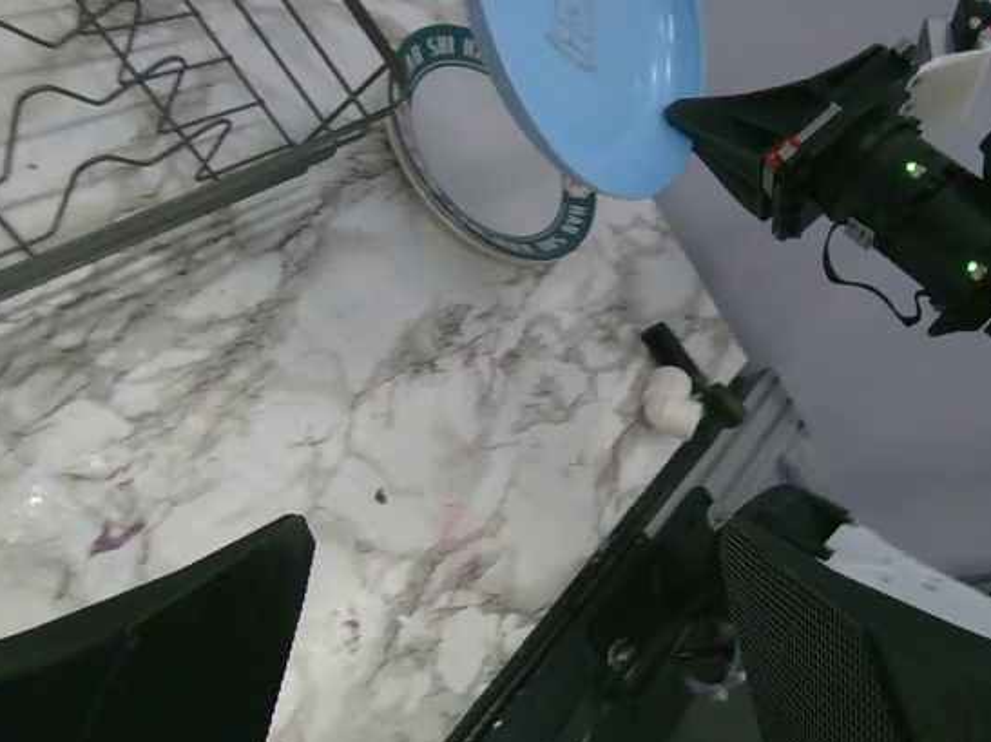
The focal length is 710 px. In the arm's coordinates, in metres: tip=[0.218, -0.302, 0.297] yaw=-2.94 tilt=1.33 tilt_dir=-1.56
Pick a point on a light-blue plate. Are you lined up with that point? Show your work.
Light-blue plate: pixel (589, 73)
Spot straight below the gripper: (189, 646)
Gap right in the image: about 0.106 m
Gap up in the image: about 0.293 m
Image right, in the arm's axes = (cos(yaw), sin(yaw)) = (cos(-2.94), sin(-2.94)) = (-0.980, -0.200)
Image up, in the arm's axes = (-sin(yaw), cos(yaw)) = (0.200, -0.980)
Move = gap right * image right + gap up * image up = 0.106 * (-0.980, -0.200) + 0.293 * (0.200, -0.980) = (-0.045, -0.308) m
Target = tip + move = (0.218, -0.302) + (-0.045, -0.308) = (0.173, -0.610) m
Distance to move = sqrt((-0.045)^2 + (-0.308)^2) = 0.311 m
Lined up (within 0.02 m)? 0.311 >= 0.02, so no
